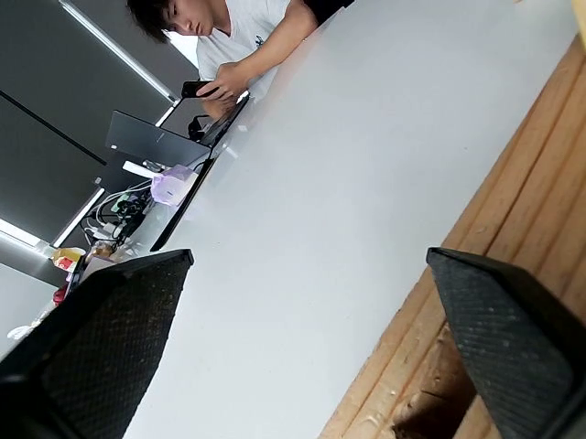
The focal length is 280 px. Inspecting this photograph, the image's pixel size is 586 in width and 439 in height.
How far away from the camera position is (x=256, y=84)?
2.717ft

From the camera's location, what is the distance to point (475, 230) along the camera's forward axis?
113mm

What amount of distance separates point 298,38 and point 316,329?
831 millimetres

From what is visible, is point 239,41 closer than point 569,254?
No

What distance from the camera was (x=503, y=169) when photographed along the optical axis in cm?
11.9

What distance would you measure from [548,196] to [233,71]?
876 mm

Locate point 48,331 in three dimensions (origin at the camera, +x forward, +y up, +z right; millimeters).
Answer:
(52, -18, -48)

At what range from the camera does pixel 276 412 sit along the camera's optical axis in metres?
0.130

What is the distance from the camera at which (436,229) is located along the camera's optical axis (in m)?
0.128

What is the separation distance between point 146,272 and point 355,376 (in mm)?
88

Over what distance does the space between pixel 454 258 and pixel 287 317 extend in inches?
4.16

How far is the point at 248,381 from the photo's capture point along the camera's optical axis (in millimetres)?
155

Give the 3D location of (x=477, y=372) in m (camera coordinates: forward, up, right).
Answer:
(0.071, -0.034, 0.045)

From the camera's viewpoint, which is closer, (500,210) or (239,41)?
(500,210)

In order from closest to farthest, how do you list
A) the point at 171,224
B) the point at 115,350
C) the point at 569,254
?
the point at 115,350
the point at 569,254
the point at 171,224

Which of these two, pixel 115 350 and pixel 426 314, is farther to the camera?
pixel 426 314

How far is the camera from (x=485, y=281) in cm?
6.6

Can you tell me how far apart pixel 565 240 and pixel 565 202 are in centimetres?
1.5

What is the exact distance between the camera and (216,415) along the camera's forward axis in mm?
156

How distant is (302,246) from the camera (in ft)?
0.644

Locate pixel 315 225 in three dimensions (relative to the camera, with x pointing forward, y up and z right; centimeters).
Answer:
(20.1, 0.9, 1.0)

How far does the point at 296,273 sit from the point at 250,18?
3.149 feet

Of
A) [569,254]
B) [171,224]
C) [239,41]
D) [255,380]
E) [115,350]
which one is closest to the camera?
[115,350]
